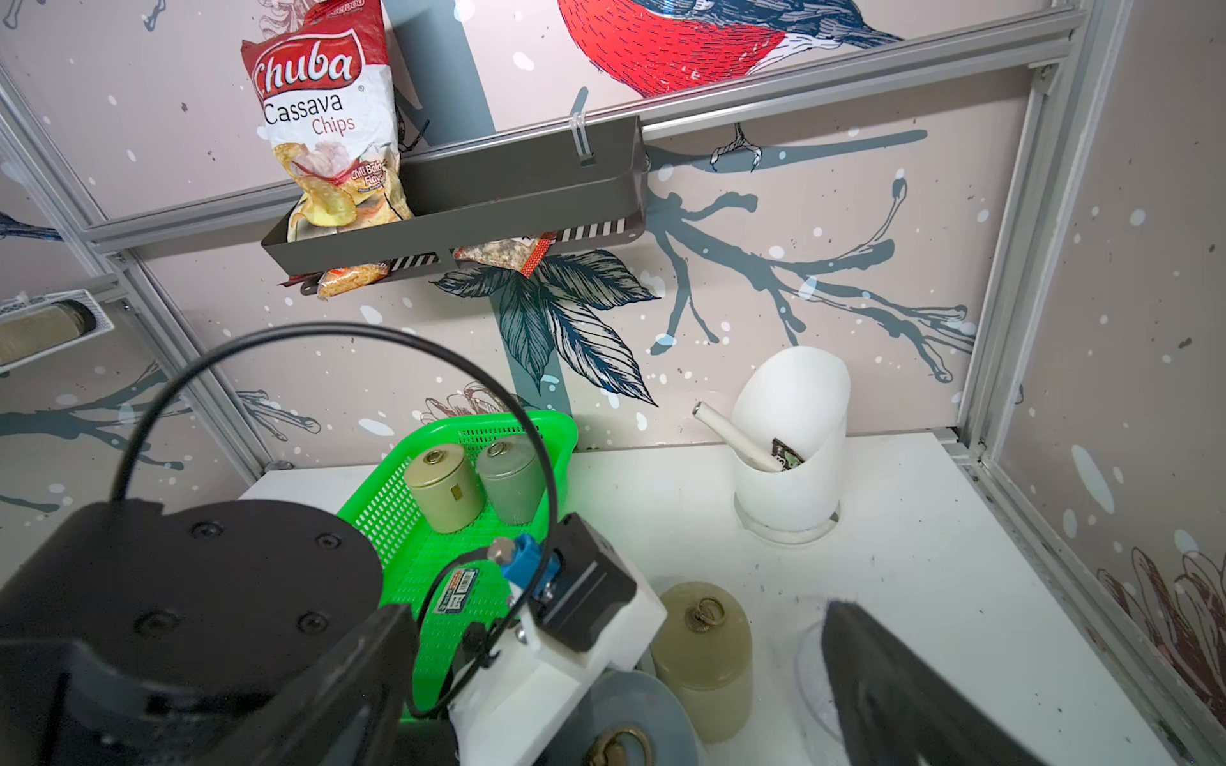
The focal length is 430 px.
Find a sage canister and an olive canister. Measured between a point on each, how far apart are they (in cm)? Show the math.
Sage canister: pixel (508, 466), depth: about 53.3 cm
Olive canister: pixel (704, 642), depth: about 31.8 cm
Difference across the image: about 21.4 cm
Depth difference = 53.3 - 31.8 = 21.5 cm
Straight-line distance = sqrt(difference across the image^2 + depth difference^2) = sqrt(21.4^2 + 21.5^2) = 30.3 cm
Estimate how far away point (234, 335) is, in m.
0.72
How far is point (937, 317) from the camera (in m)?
0.57
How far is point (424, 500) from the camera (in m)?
0.55
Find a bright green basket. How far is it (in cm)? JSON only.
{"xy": [380, 509], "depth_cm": 54.8}
